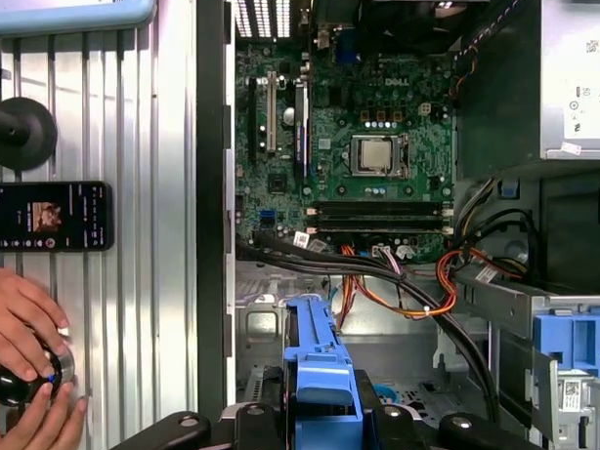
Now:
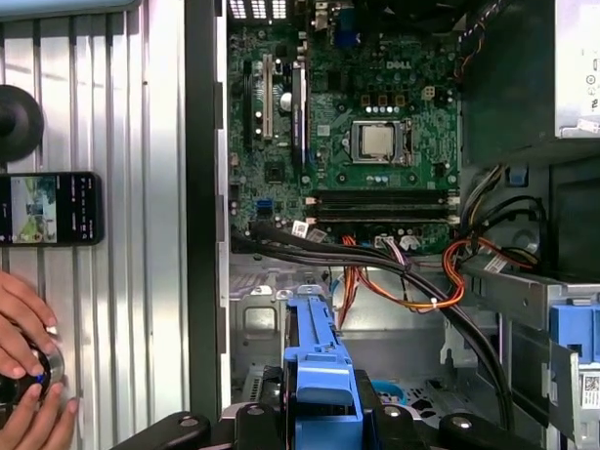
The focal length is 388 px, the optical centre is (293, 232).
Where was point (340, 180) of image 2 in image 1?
[340, 191]
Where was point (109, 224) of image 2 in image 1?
[119, 230]
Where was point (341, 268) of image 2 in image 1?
[340, 276]
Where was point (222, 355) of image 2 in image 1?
[228, 358]
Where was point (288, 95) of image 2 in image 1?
[291, 110]
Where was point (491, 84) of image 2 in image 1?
[483, 103]
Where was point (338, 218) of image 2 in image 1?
[337, 228]
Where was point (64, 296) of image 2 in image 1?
[75, 299]
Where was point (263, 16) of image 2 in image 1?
[268, 35]
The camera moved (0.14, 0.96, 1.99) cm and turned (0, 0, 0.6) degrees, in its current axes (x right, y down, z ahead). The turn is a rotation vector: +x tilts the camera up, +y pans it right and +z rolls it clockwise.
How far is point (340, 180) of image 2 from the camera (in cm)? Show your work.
Same point in image 1: (340, 191)
Lens distortion: small
With the camera's turn undone = (340, 191) rotated by (0, 0, -0.6) degrees = (340, 191)
Shift in y = 191 - 180 = 11 px
Pixels from centre = 191 - 232 = -41 px
Depth = (focal length * move down - pixels from centre * move ahead) / shift = (388 * 0.96 - (-41) * 1.99) / 11 = (372.48 - (-81.59)) / 11 = 454.07 / 11 = 41.3 cm
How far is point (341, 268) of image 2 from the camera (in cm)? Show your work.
Same point in image 1: (340, 276)
Lens distortion: small
With the camera's turn undone = (340, 276) rotated by (0, 0, -0.6) degrees = (340, 276)
Shift in y = 276 - 268 = 8 px, too small to triangulate
Depth by eye ≈ 36.7 cm
